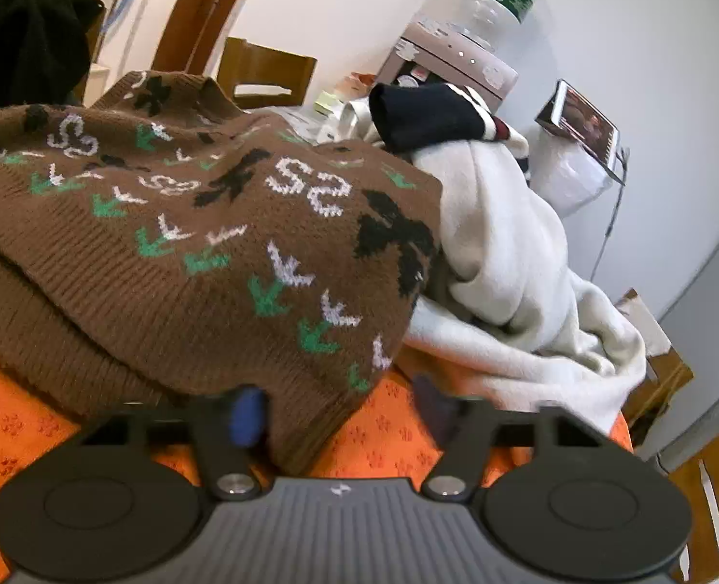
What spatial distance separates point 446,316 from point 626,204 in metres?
1.109

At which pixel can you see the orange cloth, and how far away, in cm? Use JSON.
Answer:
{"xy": [390, 438], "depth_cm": 20.8}

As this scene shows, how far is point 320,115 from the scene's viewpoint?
814mm

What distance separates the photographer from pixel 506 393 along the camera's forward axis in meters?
0.214

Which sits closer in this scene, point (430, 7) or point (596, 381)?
point (596, 381)

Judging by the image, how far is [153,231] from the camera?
141mm

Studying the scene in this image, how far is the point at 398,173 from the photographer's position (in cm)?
20.3

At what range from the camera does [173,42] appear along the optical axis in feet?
7.644

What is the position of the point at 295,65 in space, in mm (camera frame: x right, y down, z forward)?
(-161, -594, 785)

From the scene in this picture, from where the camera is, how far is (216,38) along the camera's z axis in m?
2.759

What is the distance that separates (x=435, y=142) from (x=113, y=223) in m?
0.237

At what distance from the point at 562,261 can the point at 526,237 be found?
0.046 meters

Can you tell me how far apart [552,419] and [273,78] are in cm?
91.3

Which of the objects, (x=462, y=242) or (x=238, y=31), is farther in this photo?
(x=238, y=31)

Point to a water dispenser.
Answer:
[453,57]

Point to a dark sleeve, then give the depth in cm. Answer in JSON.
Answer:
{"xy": [429, 115], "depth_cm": 26.3}

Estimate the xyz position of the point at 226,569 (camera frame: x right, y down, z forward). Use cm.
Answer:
(-1.7, 3.7, 3.4)

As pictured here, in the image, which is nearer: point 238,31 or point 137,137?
point 137,137

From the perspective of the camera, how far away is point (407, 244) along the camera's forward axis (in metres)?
0.177

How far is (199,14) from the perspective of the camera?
2.423 meters
